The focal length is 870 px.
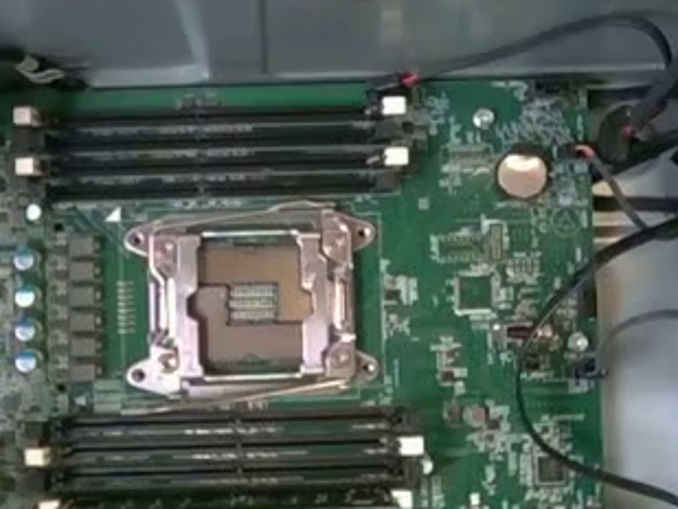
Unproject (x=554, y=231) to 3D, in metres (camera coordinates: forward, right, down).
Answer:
(0.364, 0.088, -0.010)

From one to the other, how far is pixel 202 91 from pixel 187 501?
6.63 inches

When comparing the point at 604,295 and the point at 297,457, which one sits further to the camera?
the point at 604,295

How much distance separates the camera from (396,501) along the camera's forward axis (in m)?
0.345

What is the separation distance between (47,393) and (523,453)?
0.647 ft

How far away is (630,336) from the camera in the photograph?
0.375m

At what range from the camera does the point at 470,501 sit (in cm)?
35.8

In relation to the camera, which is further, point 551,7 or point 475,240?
point 475,240

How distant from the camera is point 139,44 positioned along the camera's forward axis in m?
0.289

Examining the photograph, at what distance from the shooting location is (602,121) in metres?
0.359

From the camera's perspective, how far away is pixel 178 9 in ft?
0.812

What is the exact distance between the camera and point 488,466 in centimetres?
35.9

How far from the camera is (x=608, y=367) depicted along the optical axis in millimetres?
373

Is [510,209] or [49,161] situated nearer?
[49,161]

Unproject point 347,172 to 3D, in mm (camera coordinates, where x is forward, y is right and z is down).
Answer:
(357, 3, -34)

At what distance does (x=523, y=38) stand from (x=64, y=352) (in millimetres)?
216

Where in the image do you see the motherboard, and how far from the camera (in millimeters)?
(455, 292), 361 millimeters

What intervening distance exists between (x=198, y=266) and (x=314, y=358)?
0.198 ft
